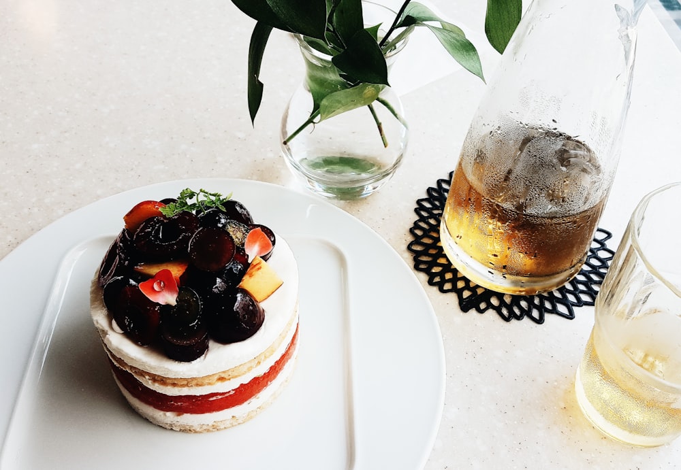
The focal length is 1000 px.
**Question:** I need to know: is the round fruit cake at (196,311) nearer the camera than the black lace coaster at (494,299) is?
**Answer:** Yep

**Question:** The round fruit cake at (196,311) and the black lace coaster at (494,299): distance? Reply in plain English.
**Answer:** Just about 0.149 metres.

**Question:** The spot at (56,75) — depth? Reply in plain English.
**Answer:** Its depth is about 0.552 metres.

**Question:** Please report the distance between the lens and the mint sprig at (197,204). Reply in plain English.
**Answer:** Looks like 0.406 metres.

